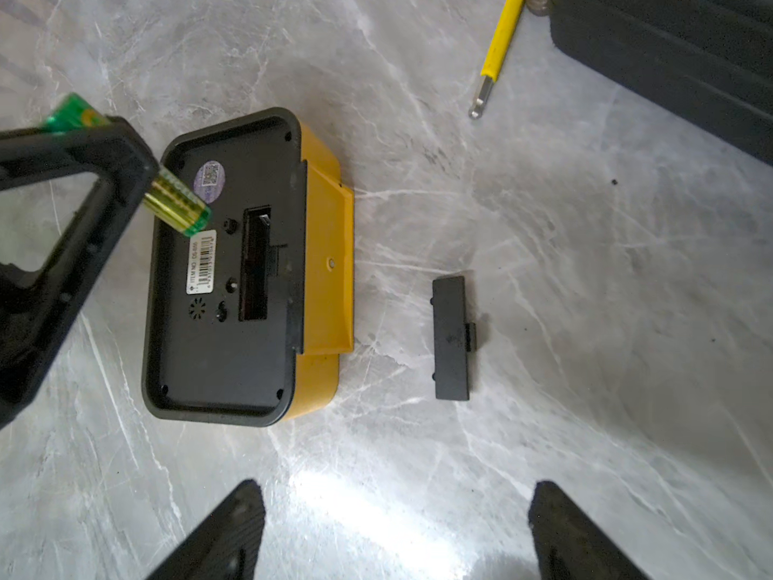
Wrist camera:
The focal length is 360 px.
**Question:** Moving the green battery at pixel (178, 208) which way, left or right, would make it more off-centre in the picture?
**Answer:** left

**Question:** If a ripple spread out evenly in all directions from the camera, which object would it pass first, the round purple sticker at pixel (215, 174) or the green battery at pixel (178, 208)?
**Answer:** the green battery

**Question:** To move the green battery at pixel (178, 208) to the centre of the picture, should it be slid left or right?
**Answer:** right

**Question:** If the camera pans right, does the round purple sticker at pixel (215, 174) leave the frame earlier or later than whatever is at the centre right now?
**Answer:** earlier

